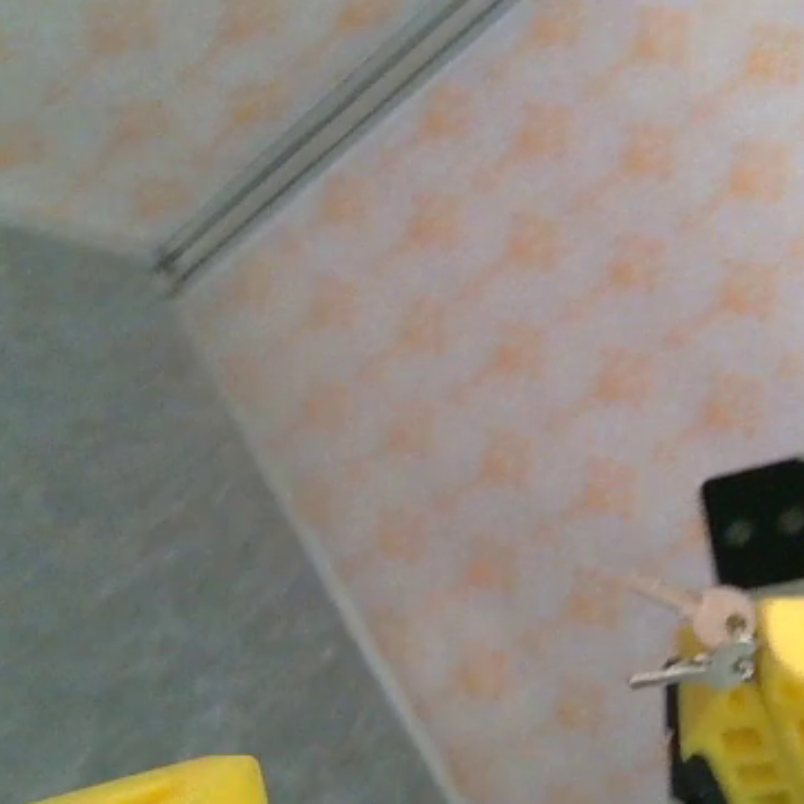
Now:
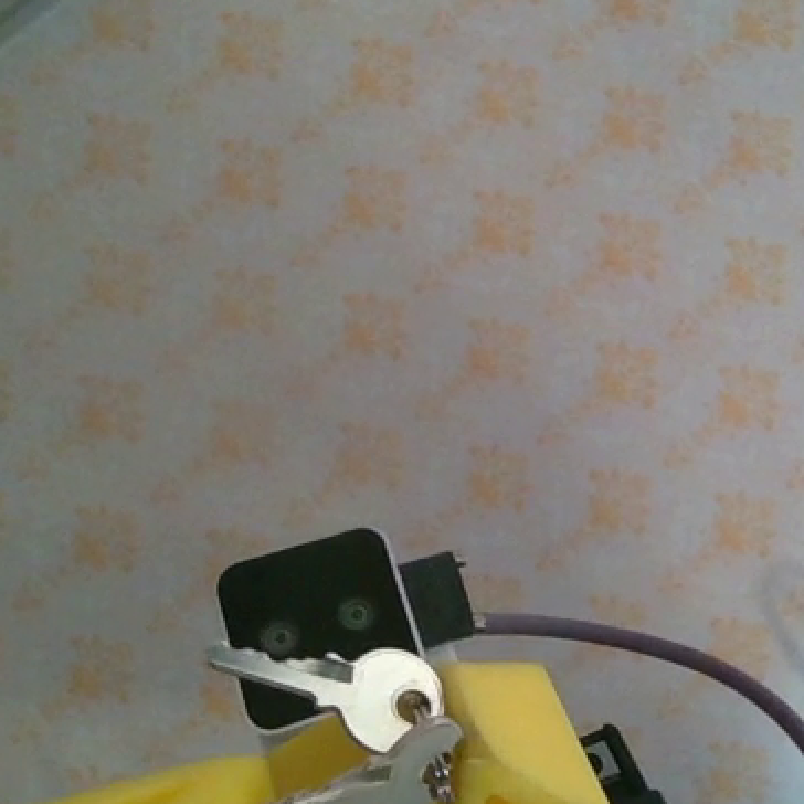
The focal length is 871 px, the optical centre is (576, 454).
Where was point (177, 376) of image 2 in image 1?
[575, 325]
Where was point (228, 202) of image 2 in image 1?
[629, 175]
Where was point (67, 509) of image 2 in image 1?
[480, 430]
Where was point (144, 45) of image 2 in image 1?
[572, 42]
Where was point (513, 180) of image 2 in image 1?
out of view
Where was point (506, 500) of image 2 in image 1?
out of view
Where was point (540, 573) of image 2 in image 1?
out of view
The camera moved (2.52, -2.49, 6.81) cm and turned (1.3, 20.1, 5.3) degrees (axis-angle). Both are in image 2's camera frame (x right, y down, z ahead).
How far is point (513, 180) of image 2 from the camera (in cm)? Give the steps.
In image 1: out of view, so can't triangulate
Depth ≈ 64.5 cm
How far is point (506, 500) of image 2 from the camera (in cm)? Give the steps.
In image 1: out of view, so can't triangulate
Depth ≈ 64.8 cm
